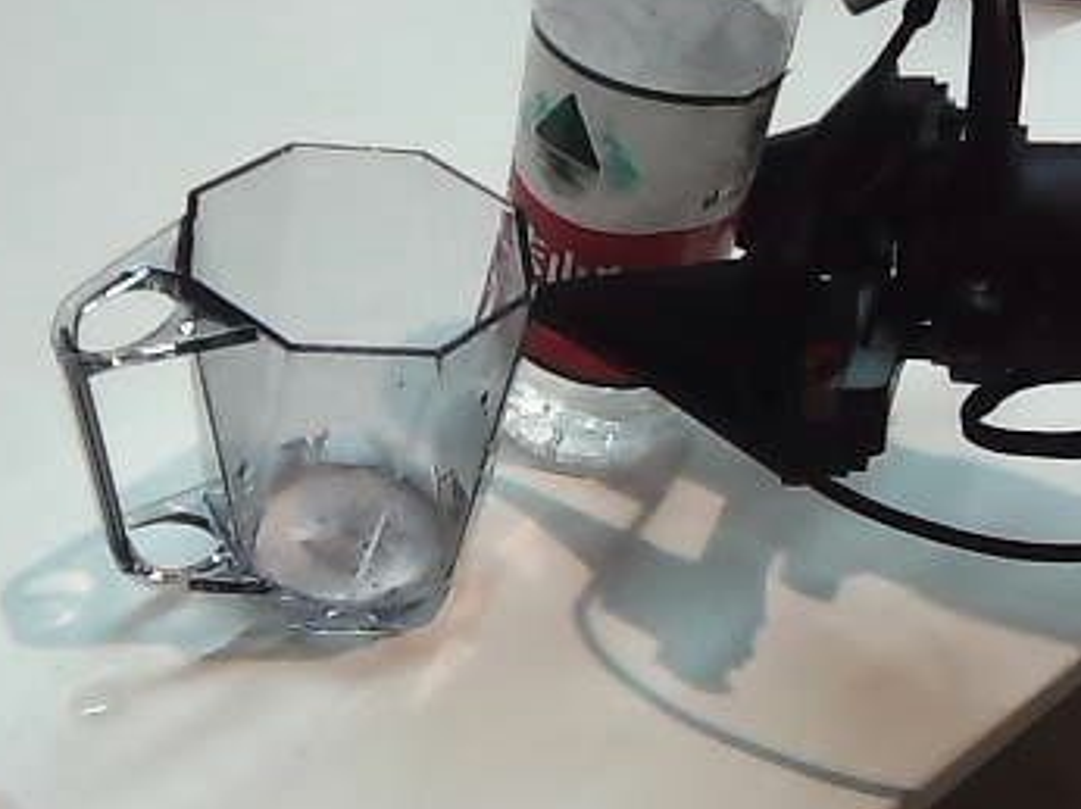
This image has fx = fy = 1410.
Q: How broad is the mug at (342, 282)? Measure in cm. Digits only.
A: 9.8
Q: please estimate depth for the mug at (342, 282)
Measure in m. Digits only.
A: 0.352
